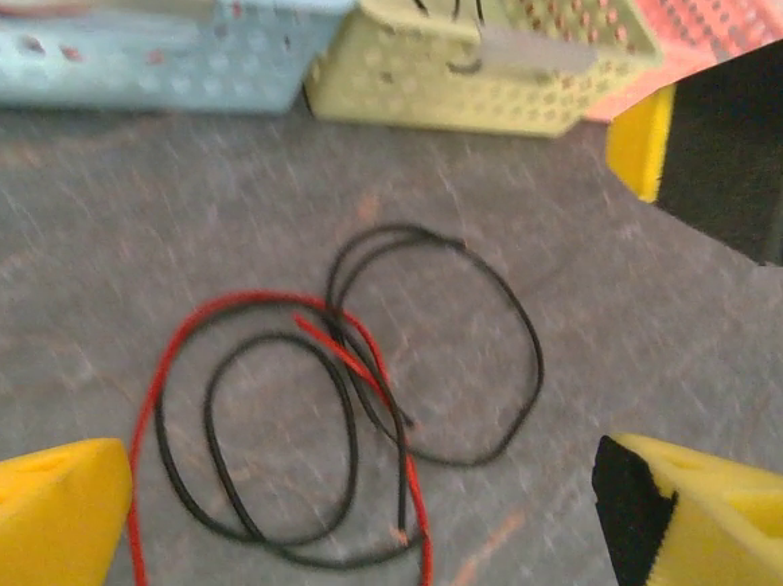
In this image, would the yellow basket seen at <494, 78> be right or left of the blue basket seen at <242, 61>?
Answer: Right.
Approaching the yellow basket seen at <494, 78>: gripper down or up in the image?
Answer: Up.
